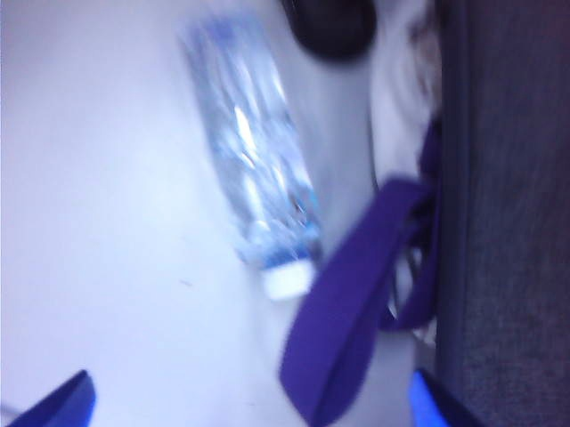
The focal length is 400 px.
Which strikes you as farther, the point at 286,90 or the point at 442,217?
the point at 286,90

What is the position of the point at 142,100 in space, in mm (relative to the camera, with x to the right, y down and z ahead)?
(-104, -79, 286)

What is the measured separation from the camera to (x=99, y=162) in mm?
275

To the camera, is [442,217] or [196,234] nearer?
[442,217]

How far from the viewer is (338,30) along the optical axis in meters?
0.287

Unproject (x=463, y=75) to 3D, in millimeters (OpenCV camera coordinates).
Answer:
(89, -70, 208)

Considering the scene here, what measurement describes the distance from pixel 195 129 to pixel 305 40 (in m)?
0.104

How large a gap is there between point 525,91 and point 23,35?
0.326 metres

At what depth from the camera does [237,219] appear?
0.276 m

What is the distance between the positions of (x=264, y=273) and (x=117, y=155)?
0.422 ft

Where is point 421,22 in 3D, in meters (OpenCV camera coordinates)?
(0.078, -0.112, 0.240)

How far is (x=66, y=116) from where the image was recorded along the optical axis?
27.9cm

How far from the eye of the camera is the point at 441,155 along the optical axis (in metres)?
0.217

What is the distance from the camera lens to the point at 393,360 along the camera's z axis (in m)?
0.269

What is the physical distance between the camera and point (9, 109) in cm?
27.6

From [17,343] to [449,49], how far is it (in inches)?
11.93

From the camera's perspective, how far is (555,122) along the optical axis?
0.211 metres

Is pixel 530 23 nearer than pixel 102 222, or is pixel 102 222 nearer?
pixel 530 23

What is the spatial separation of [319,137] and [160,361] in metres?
0.184

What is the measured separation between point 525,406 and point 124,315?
0.763 feet

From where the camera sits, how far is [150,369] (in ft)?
0.835
